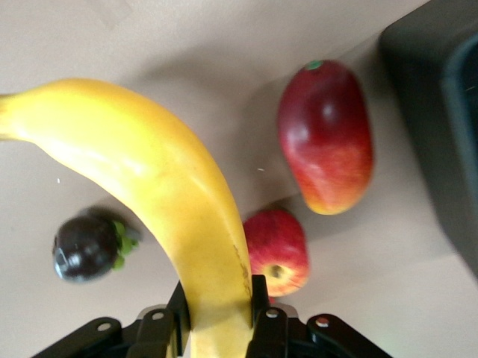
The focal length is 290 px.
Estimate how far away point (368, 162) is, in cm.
20.4
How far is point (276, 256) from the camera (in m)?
0.236
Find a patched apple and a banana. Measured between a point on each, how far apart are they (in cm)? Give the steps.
Patched apple: at (274, 233), depth: about 24.2 cm
Banana: at (107, 132), depth: about 9.2 cm
Gap across the image: about 9.2 cm
Depth gap = 24.2 - 9.2 = 15.0 cm
Distance = sqrt(gap across the image^2 + depth gap^2) = sqrt(9.2^2 + 15.0^2) = 17.6 cm
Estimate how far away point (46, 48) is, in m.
0.206
